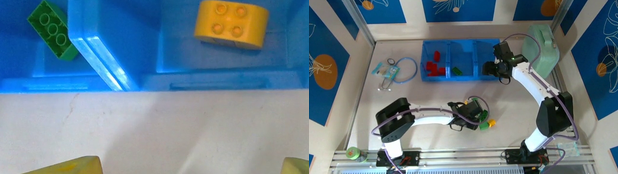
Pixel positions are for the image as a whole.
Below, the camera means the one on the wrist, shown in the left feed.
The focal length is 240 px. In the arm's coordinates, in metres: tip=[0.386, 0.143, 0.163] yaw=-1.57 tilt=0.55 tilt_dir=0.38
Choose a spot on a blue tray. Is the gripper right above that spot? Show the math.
Blue tray: at (219, 82)
Going straight down, the gripper lands at: (222, 123)
Error right in the image ≈ 0.002 m
Error up in the image ≈ 0.038 m
Image right, in the arm's axes = (cos(yaw), sin(yaw)) = (cos(-1.57), sin(-1.57)) = (0.001, -1.000)
Image up, in the arm's axes = (-sin(yaw), cos(yaw)) = (1.000, 0.001)
Move = error right · image right + error up · image up = 0.002 · (0.001, -1.000) + 0.038 · (1.000, 0.001) = (0.038, -0.002) m
Goal = tip + move = (0.386, 0.143) + (0.038, -0.002) = (0.424, 0.141) m
Distance to move = √(0.038² + (-0.002)²) = 0.038 m
Lined up (within 0.02 m)? 0.038 ≥ 0.02, so no
